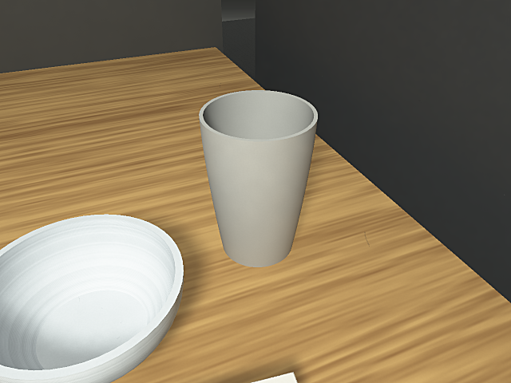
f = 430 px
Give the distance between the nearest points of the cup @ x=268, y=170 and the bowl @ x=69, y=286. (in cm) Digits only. 4
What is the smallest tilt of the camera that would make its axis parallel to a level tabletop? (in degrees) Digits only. 35
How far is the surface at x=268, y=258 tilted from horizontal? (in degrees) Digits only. 82
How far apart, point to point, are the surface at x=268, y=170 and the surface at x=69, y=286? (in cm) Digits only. 14
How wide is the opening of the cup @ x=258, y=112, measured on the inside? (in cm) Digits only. 6
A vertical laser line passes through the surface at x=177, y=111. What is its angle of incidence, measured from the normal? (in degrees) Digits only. 0
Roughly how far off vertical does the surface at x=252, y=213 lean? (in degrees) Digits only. 6
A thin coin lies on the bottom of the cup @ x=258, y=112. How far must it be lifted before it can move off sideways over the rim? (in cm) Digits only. 9
